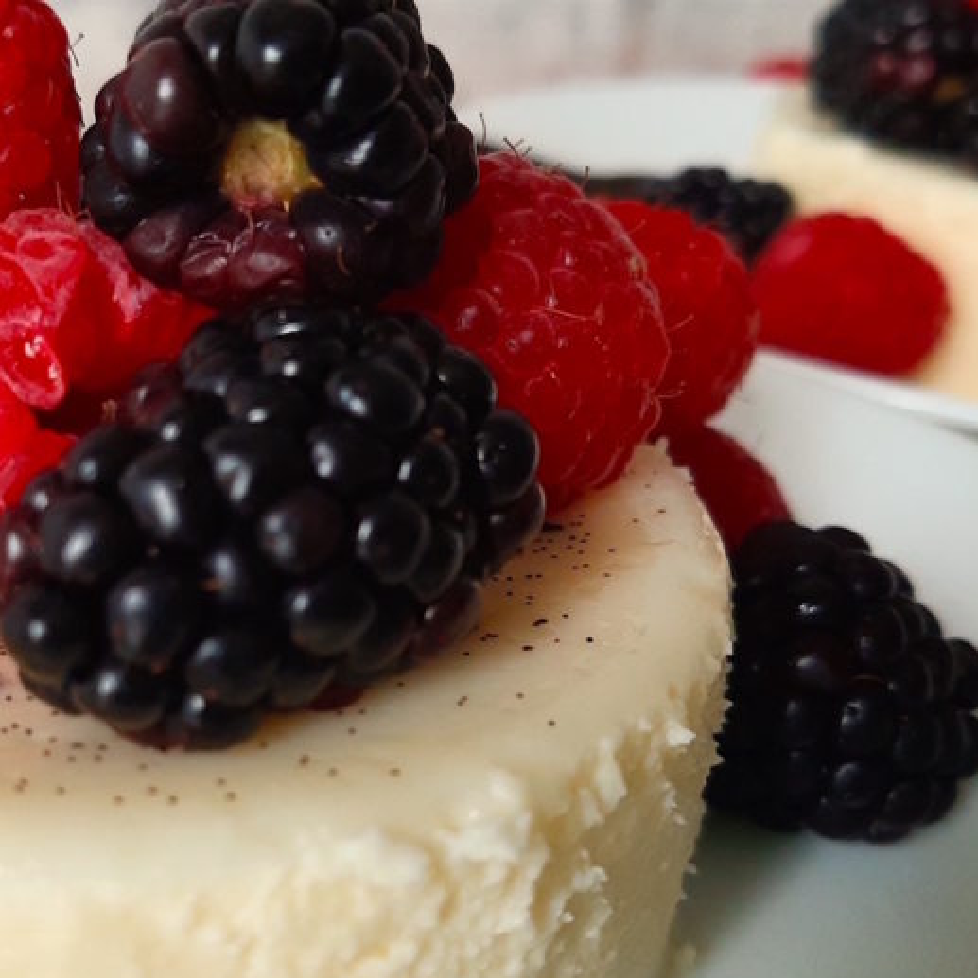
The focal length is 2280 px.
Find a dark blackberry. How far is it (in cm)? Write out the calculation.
Position in the image: (265, 526)
Opposite edges: (10, 651), (506, 411)
Size in pixels = √((506 − 10)² + (651 − 411)²) = 551 px
True size ≈ 2.6 cm
Distance = focal length × true size / size in pixels = 2280 × 2.6 / 551 = 10.8 cm
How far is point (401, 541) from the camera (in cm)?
10.6
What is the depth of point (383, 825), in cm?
11.3
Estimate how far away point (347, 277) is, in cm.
11.5
